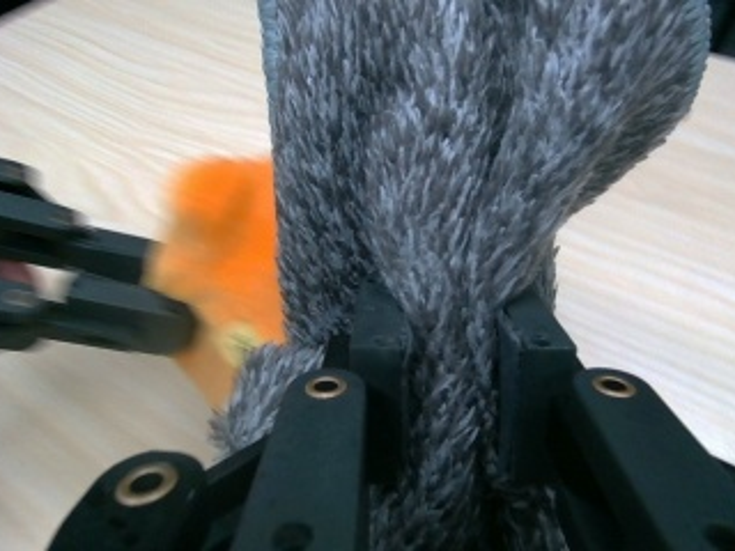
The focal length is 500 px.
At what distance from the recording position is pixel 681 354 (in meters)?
0.235

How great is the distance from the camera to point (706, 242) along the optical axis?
27.4 centimetres

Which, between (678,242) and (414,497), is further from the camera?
(678,242)

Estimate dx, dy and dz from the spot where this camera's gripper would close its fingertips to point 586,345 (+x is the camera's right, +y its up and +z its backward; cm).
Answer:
(9.3, -2.8, -13.0)

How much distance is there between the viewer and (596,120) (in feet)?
0.230

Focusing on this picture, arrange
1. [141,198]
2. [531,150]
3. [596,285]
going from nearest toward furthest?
[531,150] → [596,285] → [141,198]

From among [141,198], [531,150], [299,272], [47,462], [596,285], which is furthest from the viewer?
[141,198]

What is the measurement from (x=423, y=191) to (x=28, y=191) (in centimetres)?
15.7

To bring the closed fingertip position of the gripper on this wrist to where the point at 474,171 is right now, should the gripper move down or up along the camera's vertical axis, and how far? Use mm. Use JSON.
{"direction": "up", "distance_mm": 22}

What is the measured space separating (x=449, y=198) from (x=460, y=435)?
37mm

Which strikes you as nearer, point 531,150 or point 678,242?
point 531,150

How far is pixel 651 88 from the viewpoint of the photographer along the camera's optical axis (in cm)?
7.3

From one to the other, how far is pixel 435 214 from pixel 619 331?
0.687 feet

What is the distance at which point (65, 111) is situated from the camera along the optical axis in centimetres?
39.0

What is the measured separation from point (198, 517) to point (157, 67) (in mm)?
440

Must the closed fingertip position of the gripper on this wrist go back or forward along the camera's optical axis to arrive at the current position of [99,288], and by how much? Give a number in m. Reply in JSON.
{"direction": "forward", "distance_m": 0.037}

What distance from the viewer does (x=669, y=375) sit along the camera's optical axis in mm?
229

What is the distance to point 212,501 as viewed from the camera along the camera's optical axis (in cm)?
6.3

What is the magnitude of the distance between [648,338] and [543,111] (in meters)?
0.214

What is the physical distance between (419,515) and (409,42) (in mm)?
73

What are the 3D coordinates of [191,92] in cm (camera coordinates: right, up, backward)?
(-13.5, 14.2, -39.4)

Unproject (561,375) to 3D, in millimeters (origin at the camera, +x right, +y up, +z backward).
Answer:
(28, -14, -69)

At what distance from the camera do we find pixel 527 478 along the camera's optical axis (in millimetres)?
75

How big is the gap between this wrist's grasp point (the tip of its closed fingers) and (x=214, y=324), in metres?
0.078

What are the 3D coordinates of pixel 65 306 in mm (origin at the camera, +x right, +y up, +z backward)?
(-84, -9, -144)

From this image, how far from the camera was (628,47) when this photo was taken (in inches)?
2.68
